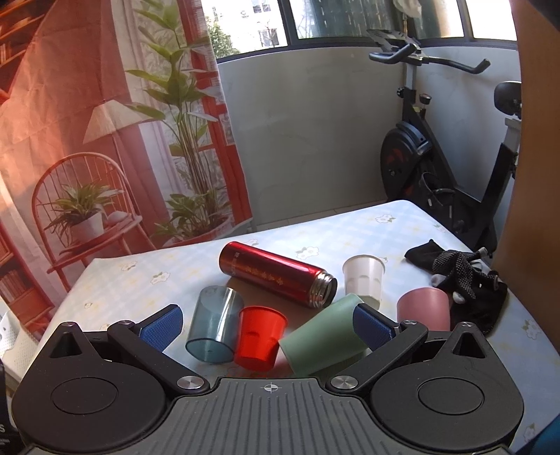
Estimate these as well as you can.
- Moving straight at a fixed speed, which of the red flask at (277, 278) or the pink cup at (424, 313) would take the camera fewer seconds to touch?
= the pink cup
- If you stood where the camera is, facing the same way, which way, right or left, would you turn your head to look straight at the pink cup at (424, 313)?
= right
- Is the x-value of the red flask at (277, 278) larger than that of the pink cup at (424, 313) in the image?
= no
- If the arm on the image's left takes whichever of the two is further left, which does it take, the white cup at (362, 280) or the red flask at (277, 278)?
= the red flask
